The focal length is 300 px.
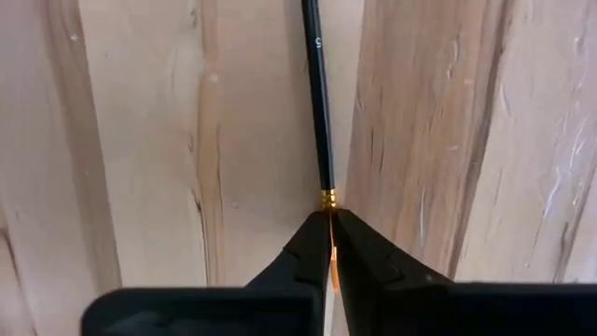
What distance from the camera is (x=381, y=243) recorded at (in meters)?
0.076

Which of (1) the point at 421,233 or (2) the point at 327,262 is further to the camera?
(1) the point at 421,233

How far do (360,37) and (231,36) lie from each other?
0.034m

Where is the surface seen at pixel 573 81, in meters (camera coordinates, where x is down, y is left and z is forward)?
(-0.022, -0.070, 0.078)

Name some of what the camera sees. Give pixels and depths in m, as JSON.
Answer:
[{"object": "thin dark paintbrush", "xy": [317, 93], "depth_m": 0.084}]

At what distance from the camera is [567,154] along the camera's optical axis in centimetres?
8.4

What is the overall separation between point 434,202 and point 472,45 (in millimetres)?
44

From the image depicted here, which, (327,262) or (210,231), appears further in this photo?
(210,231)

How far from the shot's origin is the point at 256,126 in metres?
0.088

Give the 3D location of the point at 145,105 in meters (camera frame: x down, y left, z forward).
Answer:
(-0.018, 0.047, 0.089)

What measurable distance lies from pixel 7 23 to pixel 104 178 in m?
0.049

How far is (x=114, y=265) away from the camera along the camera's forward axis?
108 mm

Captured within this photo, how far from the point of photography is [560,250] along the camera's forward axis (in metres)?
0.093

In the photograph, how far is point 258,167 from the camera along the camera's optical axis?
0.302ft

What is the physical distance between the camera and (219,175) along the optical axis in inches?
3.70

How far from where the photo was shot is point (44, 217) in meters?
0.104

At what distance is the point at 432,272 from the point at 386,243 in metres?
0.015
